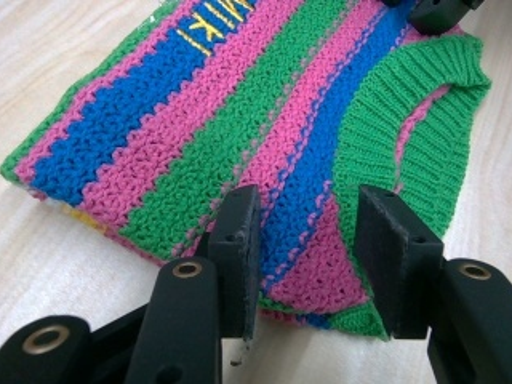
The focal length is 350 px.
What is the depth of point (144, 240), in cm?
9.0
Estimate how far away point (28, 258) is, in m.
0.110
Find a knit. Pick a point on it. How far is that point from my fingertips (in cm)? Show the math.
Where the fingertips would meet: at (308, 215), depth ≈ 11.4 cm
Knit: at (293, 96), depth ≈ 11.5 cm
Ahead = object depth − fingertip depth = 11.5 − 11.4 = 0.1 cm
Right of the fingertips ≈ -0.5 cm
Down from the fingertips ≈ -3.9 cm
Distance = √(ahead² + right² + down²) = √(0.1² + (-0.5)² + (-3.9)²) = 3.9 cm
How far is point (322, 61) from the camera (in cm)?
12.5
